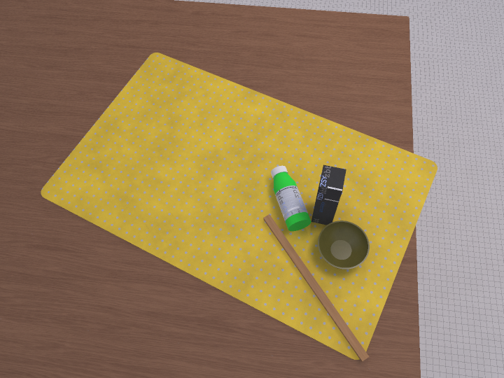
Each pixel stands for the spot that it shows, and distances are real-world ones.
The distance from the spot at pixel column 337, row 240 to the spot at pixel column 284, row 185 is 13.4cm.
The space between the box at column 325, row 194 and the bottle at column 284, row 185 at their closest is 0.5cm.
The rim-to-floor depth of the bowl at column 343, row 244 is 2.8cm.
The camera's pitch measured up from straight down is 27 deg.
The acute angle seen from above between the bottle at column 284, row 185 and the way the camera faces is 14 deg.
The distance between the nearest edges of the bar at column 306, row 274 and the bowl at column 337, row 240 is 3.3cm.
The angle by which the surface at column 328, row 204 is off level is 90 deg.
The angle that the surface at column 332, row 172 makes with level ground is 0 deg.
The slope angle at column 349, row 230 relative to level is 50 deg.
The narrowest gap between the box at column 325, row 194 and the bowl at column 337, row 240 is 0.4cm.
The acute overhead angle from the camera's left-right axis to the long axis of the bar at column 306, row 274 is 58 deg.
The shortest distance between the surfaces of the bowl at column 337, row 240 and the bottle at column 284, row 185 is 2.5cm.
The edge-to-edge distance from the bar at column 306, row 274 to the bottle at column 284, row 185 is 1.2cm.
